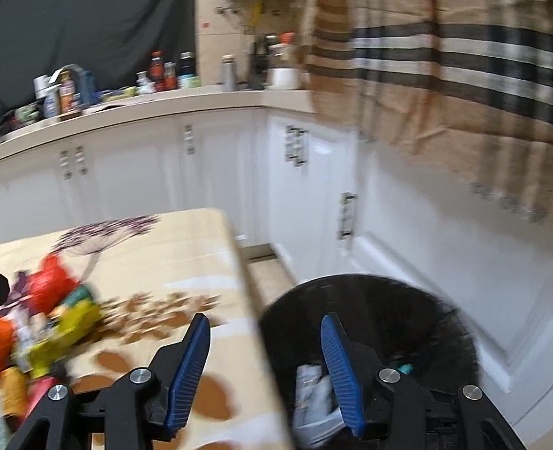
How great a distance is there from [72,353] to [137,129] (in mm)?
993

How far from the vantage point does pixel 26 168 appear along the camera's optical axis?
0.841 meters

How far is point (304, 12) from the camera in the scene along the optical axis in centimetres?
126.7

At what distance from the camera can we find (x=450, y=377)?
28.0cm

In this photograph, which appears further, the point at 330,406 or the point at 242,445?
the point at 330,406

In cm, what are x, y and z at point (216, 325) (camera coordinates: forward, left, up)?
(22.8, 5.0, -8.3)

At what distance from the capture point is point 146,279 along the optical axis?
284 mm

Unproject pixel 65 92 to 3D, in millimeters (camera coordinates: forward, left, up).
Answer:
(1203, 1193, 798)

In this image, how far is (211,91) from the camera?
1471 mm

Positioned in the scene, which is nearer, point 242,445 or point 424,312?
point 242,445

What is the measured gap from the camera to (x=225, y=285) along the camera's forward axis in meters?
0.275

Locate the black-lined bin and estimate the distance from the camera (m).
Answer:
[429, 322], 0.351 m

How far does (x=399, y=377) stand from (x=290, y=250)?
3.501 feet

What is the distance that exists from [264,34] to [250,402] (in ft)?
5.755

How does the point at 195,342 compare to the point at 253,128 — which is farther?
the point at 253,128

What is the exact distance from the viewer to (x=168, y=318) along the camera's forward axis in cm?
23.3

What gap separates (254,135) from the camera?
1154mm

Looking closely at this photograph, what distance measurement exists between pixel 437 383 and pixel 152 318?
0.357 metres
